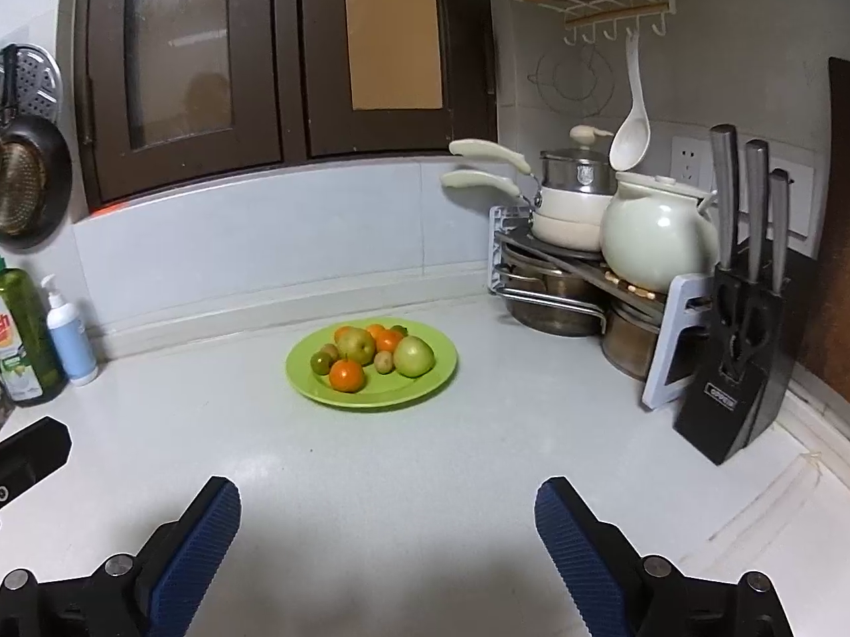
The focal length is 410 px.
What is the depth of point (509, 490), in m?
0.348
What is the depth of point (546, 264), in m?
0.549
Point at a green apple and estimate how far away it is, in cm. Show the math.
Position in the image: (413, 357)
Edges: (398, 372), (427, 343)
Size in the image = √((427 − 398)² + (372 − 343)²) = 41 px
Real size ≈ 4.9 cm
Distance from the camera = focal length × real size / size in the image = 410 × 4.9 / 41 = 49.0 cm
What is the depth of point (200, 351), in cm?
61.4
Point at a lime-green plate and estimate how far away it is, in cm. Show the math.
Position in the image: (383, 390)
Edges: (286, 362), (457, 362)
Size in the image = 457 − 286 = 171 px
Real size ≈ 22.2 cm
Distance from the camera = focal length × real size / size in the image = 410 × 22.2 / 171 = 53.2 cm
